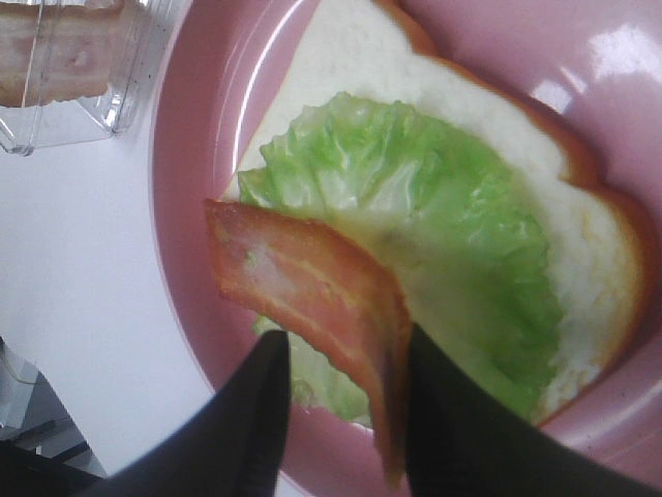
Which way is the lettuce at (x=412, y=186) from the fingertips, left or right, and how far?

Right by 0.9 inches.

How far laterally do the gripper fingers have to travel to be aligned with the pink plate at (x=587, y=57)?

Right by 2.7 inches.

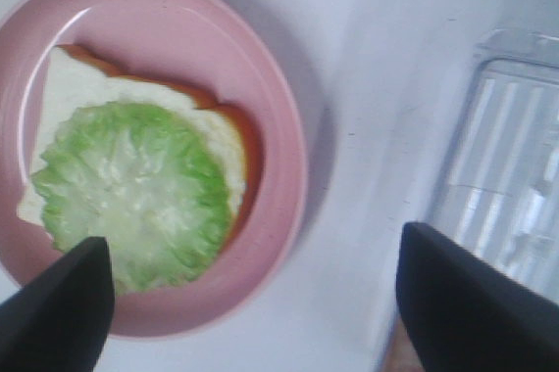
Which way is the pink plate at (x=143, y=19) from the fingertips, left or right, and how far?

Left by 2.1 inches.

